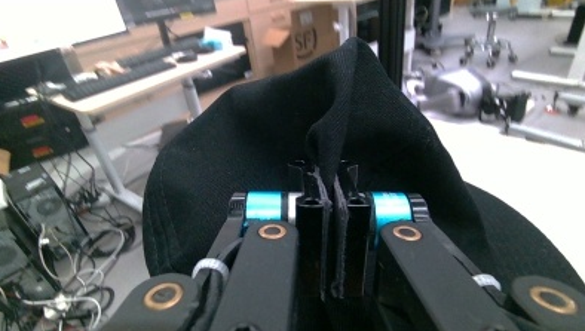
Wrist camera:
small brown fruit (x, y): Can't see any small brown fruit
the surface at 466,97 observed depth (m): 1.86
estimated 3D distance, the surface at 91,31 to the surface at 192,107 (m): 0.63
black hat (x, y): 270,159
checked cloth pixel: No checked cloth in this image
